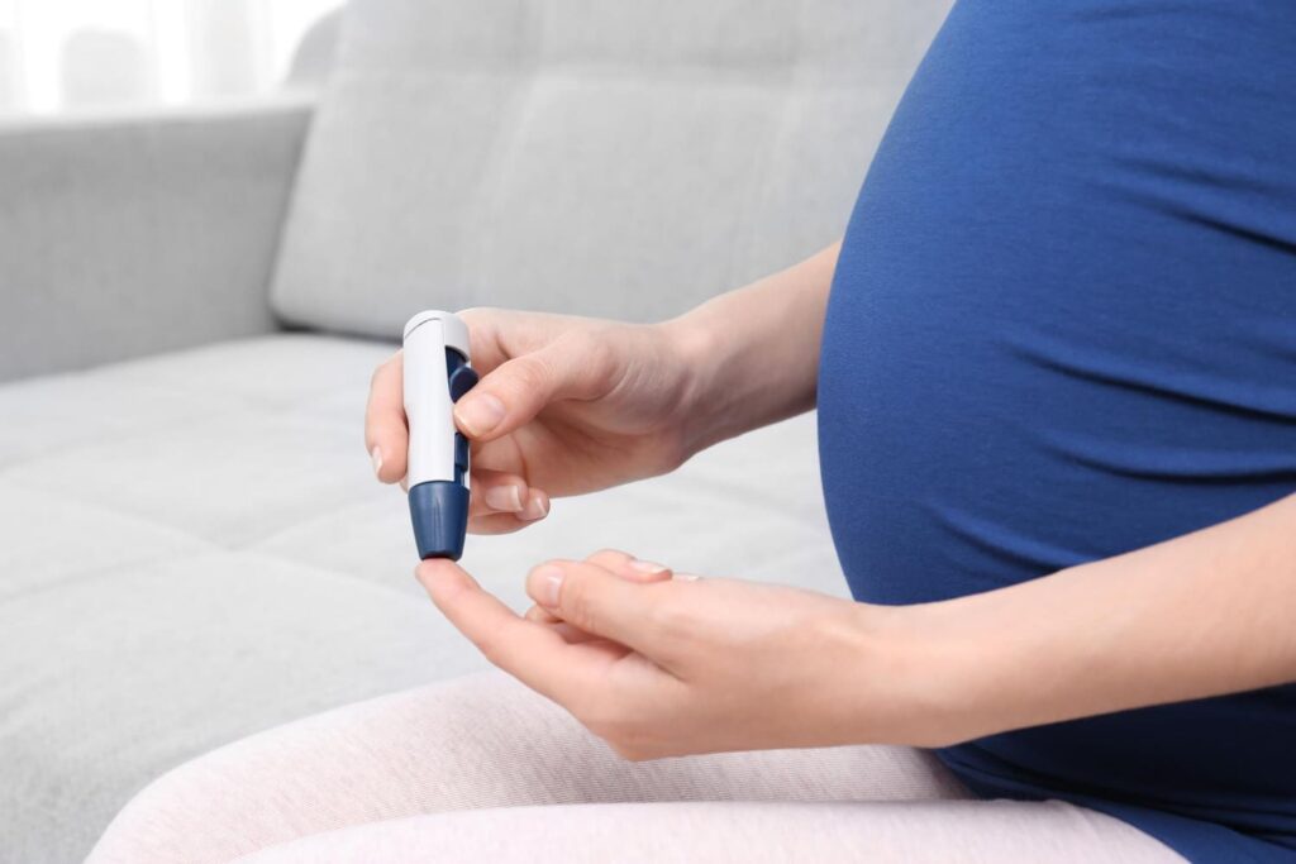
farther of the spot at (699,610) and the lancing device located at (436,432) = the lancing device located at (436,432)
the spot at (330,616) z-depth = 1.303 m
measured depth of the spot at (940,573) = 0.928 m
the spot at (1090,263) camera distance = 0.898 m
